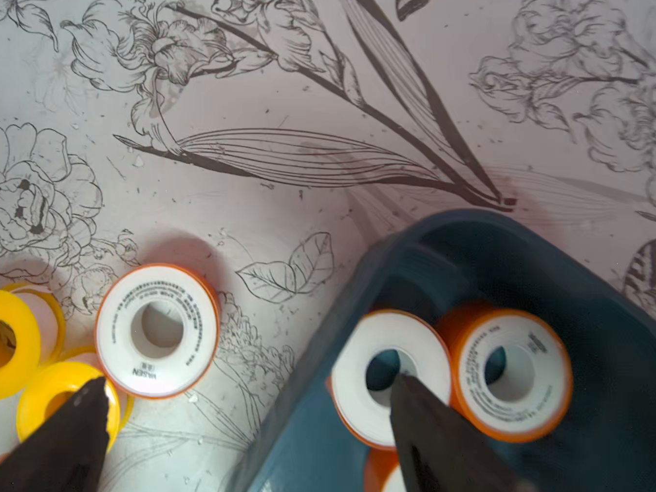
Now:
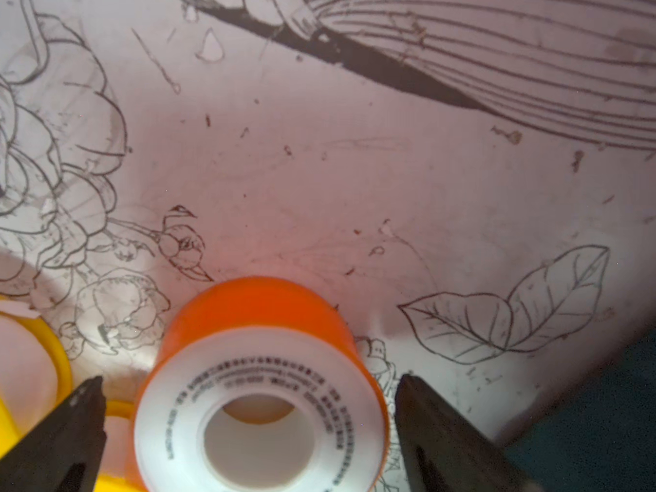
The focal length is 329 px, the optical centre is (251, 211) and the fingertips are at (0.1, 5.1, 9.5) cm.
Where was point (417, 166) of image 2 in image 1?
[231, 202]
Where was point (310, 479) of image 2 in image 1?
[183, 349]
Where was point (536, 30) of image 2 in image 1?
[268, 145]
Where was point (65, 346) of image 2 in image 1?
[64, 311]
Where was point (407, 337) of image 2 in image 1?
[243, 289]
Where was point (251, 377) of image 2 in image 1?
[151, 292]
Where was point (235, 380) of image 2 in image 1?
[144, 294]
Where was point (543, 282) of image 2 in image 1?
[303, 253]
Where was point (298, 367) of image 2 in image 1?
[172, 285]
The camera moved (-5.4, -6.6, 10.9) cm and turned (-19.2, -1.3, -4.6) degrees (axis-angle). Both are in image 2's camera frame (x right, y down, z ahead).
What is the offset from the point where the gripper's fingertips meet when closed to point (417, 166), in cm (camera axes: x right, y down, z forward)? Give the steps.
Same point in image 1: (231, 202)
Lens distortion: small
Without the rotation = (231, 202) rotated by (19.2, 1.3, 4.6) degrees = (243, 85)
Disparity in x = 243 - 417 = -174 px
Pixels from centre = 243 - 251 = -8 px
Depth = (focal length · move right - pixels from centre · move ahead) / disparity = (329 · (-5.4) - (-8) · 10.9) / (-174) = (-1776.6 - (-87.2)) / (-174) = -1689.4 / (-174) = 9.7 cm
Right of the camera = (x - centre x) · depth / focal length = (417 - 251) · 9.7 / 329 = 4.9 cm
Down from the camera = (y - centre y) · depth / focal length = (166 - 211) · 9.7 / 329 = -1.3 cm
From the fingertips = (right, down, depth) - fingertips = (4.9, -1.3, 9.7) - (0.1, 5.1, 9.5) = (4.8, -6.4, 0.2) cm
If I closed now, would that point be between the fingertips? no
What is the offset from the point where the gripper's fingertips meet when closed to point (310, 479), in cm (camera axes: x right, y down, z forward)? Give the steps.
Same point in image 1: (183, 349)
Lens distortion: small
Without the rotation = (183, 349) rotated by (19.2, 1.3, 4.6) degrees = (190, 226)
Disparity in y = 226 - 479 = -253 px
Pixels from centre = 226 - 211 = 15 px
Depth = (focal length · move down - pixels from centre · move ahead) / disparity = (329 · (-6.6) - 15 · 10.9) / (-253) = (-2171.4 - 163.5) / (-253) = -2334.9 / (-253) = 9.2 cm
Right of the camera ≈ 1.7 cm
Down from the camera ≈ 7.0 cm
From the fingertips = (right, down, depth) - fingertips = (1.7, 7.0, 9.2) - (0.1, 5.1, 9.5) = (1.6, 1.9, -0.3) cm
If I closed now, would that point be between the fingertips? maybe
